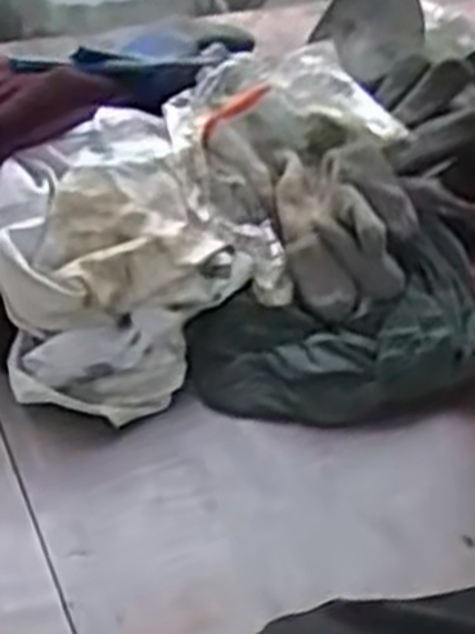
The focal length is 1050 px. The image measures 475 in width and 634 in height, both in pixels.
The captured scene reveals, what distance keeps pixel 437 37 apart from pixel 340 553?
44.1 cm

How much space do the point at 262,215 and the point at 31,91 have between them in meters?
0.169

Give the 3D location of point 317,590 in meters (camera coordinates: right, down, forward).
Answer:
(0.039, 0.132, 0.497)

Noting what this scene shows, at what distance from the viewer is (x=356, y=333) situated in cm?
61.7

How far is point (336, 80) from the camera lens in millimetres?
748

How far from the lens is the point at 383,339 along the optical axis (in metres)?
0.612

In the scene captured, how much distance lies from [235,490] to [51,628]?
126 mm

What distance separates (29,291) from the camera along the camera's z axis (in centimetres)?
59.9

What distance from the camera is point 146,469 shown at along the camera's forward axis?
561 millimetres

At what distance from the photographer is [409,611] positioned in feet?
1.587

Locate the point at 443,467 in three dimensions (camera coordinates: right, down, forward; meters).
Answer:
(0.112, 0.082, 0.568)

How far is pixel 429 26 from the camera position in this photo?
80.1 cm

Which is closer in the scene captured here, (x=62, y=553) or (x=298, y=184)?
(x=62, y=553)

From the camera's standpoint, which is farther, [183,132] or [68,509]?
[183,132]

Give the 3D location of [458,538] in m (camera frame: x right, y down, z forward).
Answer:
(0.112, 0.112, 0.525)

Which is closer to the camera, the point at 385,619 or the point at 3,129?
the point at 385,619

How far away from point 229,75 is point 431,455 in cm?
33.2

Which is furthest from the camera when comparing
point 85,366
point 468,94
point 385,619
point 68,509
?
point 468,94

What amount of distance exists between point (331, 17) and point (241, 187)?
0.732ft

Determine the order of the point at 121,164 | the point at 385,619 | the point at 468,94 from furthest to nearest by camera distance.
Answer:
the point at 468,94 > the point at 121,164 > the point at 385,619

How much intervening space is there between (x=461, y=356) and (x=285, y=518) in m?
0.156

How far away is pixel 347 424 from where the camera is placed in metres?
0.593

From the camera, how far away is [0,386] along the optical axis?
613mm
